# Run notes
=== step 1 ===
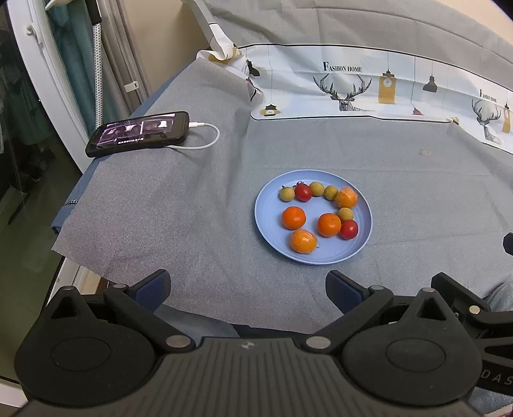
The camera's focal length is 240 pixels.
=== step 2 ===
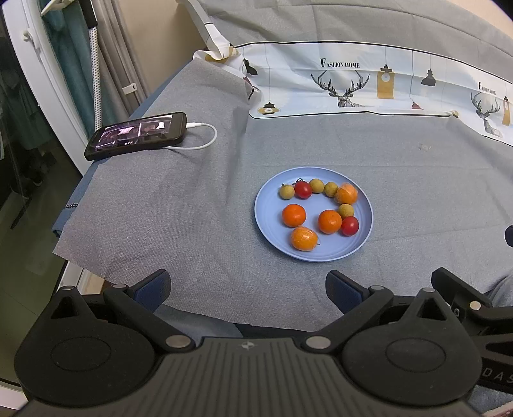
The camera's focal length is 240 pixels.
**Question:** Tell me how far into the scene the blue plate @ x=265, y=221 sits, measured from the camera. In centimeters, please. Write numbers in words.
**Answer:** Thirty-nine centimetres.

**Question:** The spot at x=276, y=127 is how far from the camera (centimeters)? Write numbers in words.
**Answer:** Fifty-eight centimetres.

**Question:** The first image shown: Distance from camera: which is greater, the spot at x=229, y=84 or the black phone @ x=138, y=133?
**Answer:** The spot at x=229, y=84.

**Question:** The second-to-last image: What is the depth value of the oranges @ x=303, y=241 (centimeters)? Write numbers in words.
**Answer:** Thirty-four centimetres.

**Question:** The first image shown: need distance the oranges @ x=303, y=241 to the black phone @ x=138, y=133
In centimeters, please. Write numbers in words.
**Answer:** Twenty-nine centimetres.

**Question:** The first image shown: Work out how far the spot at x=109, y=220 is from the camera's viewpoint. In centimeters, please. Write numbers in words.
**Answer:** Twenty-three centimetres.

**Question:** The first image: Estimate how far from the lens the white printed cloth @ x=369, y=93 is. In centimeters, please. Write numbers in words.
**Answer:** Sixty-two centimetres.

